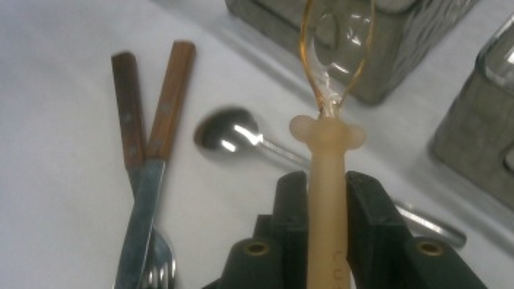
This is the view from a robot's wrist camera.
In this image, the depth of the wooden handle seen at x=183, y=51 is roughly 23.1 centimetres.
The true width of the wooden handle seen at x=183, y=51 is 1.6 centimetres.
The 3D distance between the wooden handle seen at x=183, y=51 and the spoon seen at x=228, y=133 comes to 7.8 centimetres.
